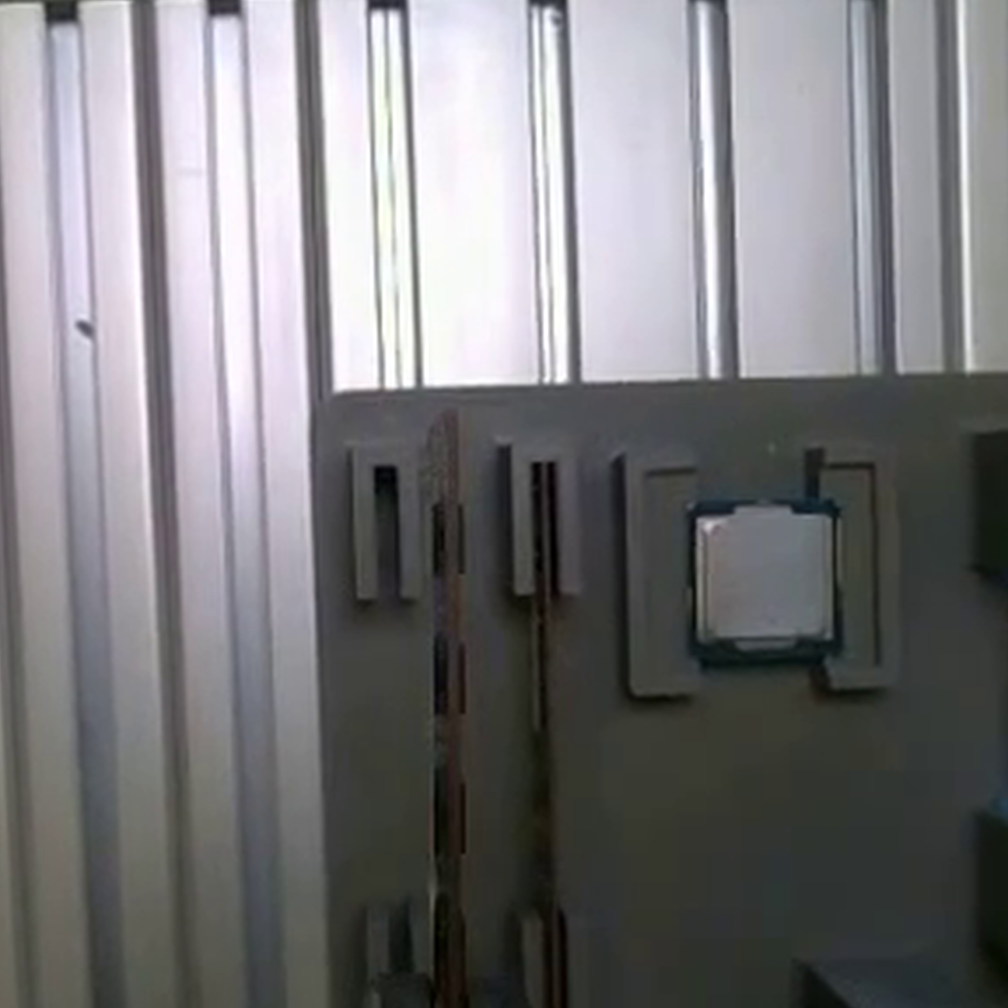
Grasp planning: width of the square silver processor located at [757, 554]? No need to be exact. 0.03 m
